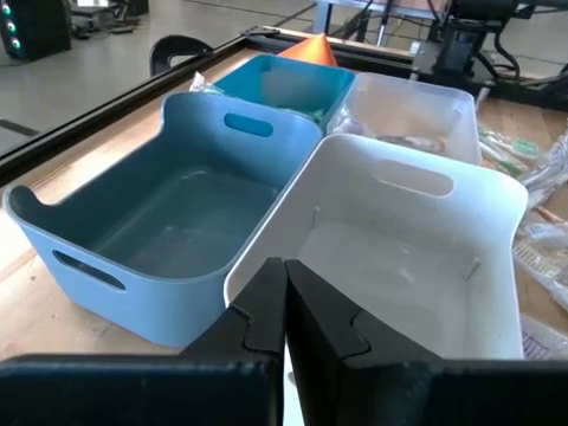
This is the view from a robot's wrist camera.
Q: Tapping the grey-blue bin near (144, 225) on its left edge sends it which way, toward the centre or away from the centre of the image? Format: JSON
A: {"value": "toward the centre"}
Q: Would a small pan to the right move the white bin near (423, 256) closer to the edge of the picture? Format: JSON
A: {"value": "no"}
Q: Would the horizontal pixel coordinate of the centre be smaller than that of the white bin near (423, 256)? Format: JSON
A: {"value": "yes"}
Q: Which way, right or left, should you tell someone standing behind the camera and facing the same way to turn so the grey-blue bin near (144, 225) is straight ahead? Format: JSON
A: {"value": "left"}
